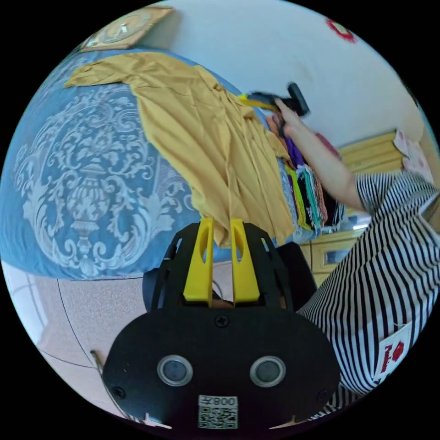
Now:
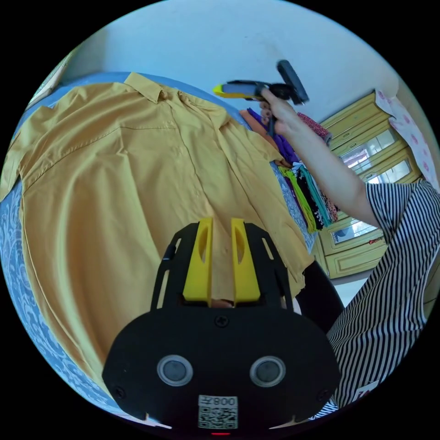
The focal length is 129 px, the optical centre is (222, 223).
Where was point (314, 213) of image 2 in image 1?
[306, 208]
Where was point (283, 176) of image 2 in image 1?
[286, 172]
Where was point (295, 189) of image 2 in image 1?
[294, 186]
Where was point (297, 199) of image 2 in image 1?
[294, 194]
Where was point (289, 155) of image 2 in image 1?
[295, 158]
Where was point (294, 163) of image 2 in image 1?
[298, 166]
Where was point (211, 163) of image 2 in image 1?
[232, 135]
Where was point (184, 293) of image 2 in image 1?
on the gripper
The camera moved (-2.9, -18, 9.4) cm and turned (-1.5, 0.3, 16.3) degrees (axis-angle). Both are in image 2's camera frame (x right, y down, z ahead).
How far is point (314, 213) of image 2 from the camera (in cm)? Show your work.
Match in image 1: (306, 208)
Lens distortion: too large to triangulate
Depth by eye ~ 53.3 cm
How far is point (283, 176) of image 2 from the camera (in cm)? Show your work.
Match in image 1: (286, 172)
Lens distortion: too large to triangulate
Depth by eye ~ 58.7 cm
